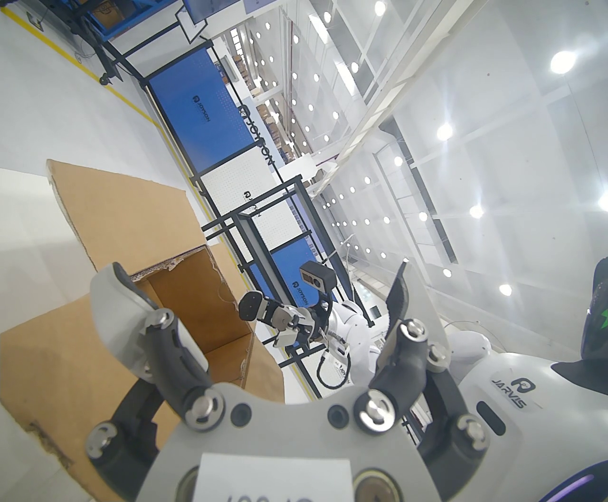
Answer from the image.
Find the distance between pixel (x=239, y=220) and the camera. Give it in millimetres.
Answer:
I'd say 1055 mm.
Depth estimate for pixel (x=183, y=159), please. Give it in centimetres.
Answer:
Looks like 312.3 cm.
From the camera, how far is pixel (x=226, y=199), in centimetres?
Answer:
Estimated at 314.6 cm.
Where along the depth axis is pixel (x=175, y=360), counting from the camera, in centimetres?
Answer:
6.8 cm or so.
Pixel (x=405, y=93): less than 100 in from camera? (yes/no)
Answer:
No
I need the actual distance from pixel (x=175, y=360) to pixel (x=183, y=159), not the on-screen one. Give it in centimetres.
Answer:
Looks like 365.6 cm.
